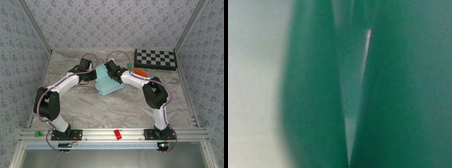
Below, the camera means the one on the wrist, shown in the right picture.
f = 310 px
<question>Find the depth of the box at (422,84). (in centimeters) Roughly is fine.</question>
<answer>About 22 centimeters.</answer>
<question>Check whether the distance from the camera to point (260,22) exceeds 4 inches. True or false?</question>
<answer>True.</answer>
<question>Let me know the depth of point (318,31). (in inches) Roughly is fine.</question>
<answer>The camera is 9 inches from point (318,31).</answer>
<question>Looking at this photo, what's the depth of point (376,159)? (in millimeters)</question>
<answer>Close to 190 millimeters.</answer>
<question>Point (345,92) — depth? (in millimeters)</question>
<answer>218 millimeters from the camera.</answer>
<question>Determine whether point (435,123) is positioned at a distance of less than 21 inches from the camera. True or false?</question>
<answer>True.</answer>
